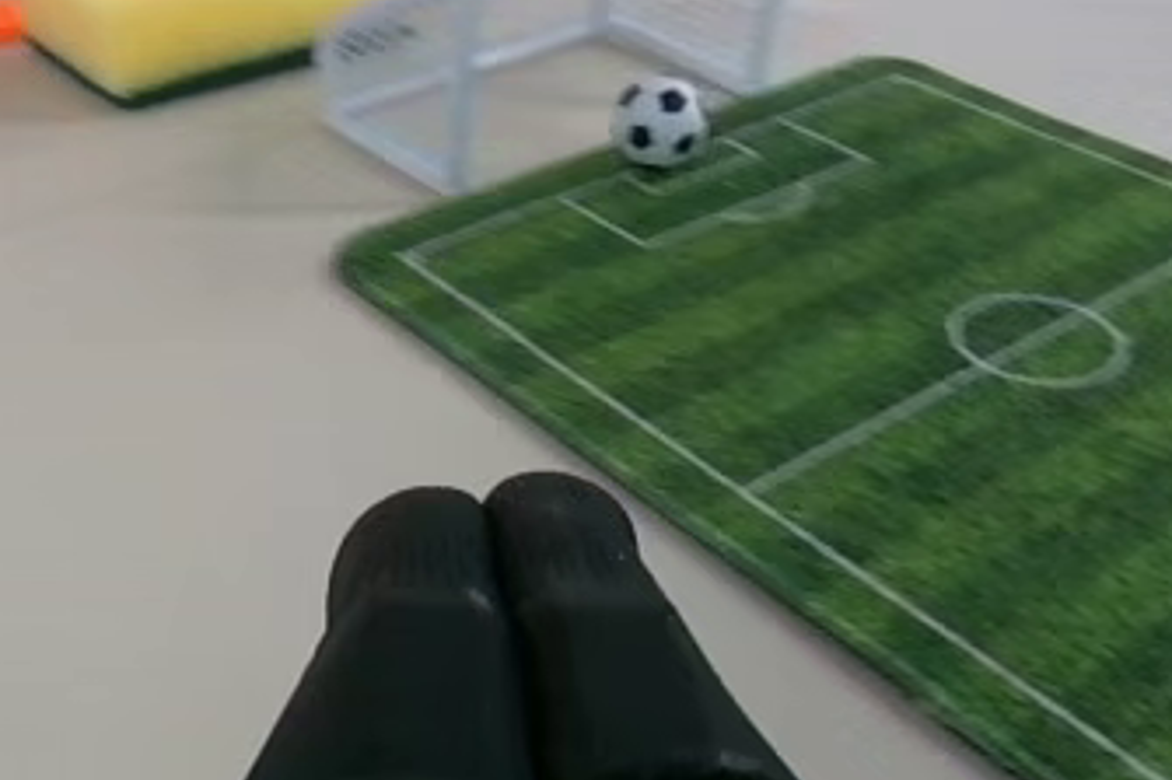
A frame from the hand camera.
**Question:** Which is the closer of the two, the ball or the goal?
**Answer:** the ball

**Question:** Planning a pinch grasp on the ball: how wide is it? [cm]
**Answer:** about 2.2 centimetres

